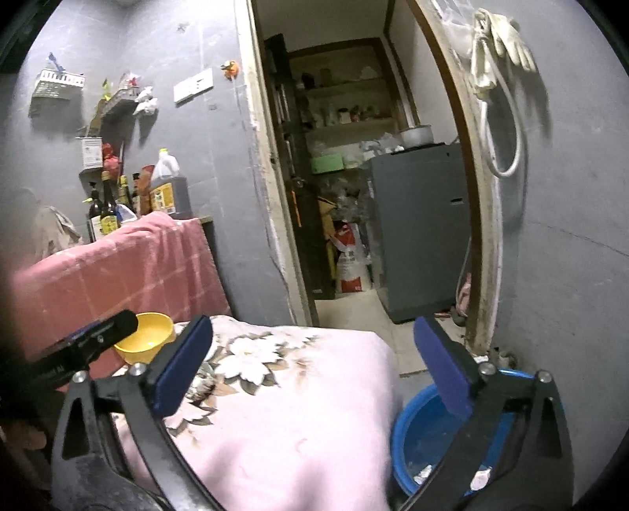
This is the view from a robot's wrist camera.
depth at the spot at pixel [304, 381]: 28cm.
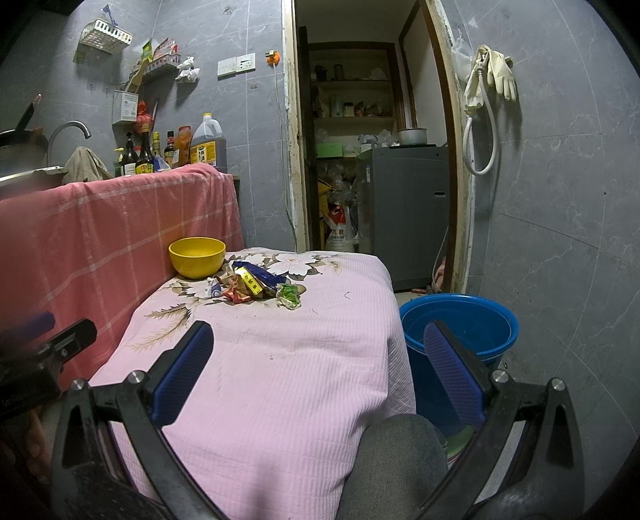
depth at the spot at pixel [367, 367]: 27cm.
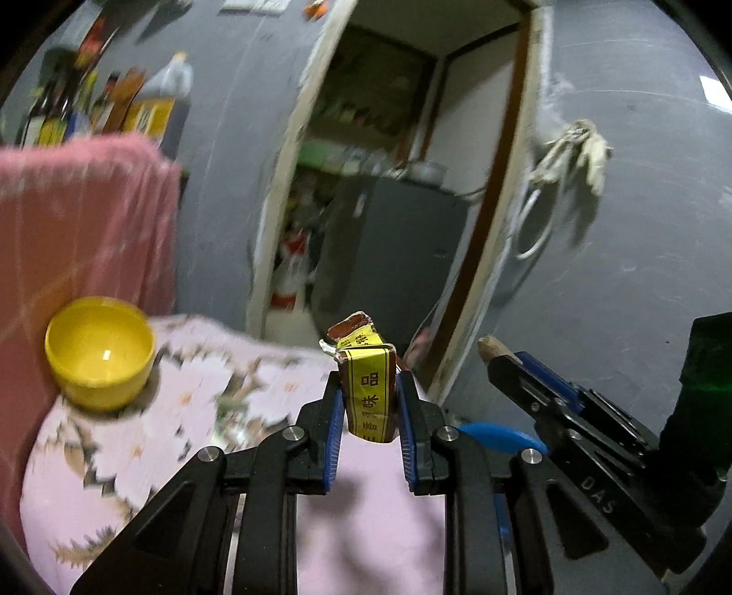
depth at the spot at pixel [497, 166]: 85cm.
